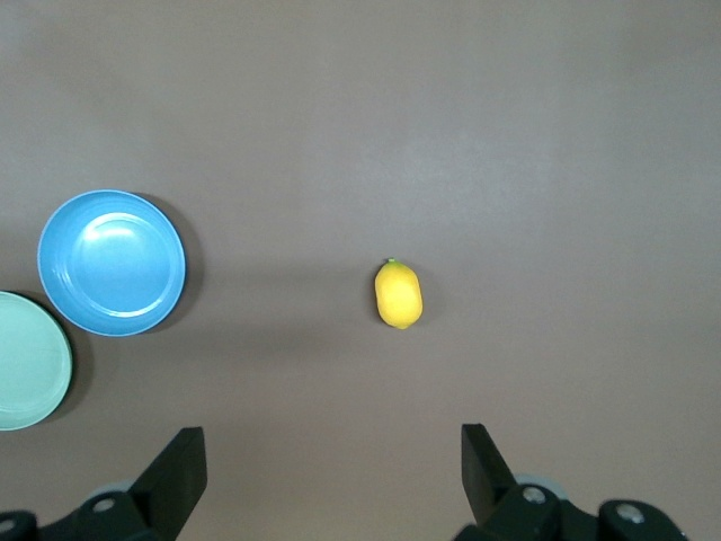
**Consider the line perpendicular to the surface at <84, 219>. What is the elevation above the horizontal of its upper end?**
72°

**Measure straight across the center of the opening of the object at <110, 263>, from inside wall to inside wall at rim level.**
0.18 m

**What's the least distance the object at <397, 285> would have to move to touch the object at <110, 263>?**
0.26 m

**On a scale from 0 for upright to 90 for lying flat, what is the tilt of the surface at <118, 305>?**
86°

